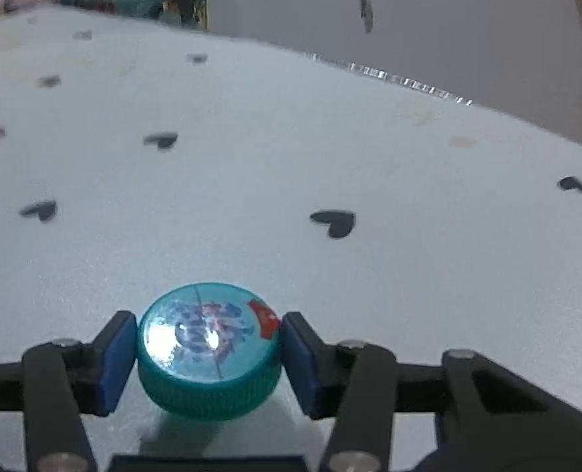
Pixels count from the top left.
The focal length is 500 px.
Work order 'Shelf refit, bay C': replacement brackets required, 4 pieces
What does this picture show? It shows a gripper with a round teal cap between its fingers, over a light surface patterned with small dark hearts.
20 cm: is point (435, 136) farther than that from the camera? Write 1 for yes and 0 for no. 1
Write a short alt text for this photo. A teal bottle cap sits between two dark gripper fingers above a pale surface with dark heart shapes.
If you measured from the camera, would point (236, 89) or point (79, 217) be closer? point (79, 217)
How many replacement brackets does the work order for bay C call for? 4 pieces
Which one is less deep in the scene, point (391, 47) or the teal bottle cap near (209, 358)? the teal bottle cap near (209, 358)
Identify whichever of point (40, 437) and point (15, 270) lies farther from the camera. point (15, 270)
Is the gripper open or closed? The gripper's fingers are apart, with an object filling the space between their tips.
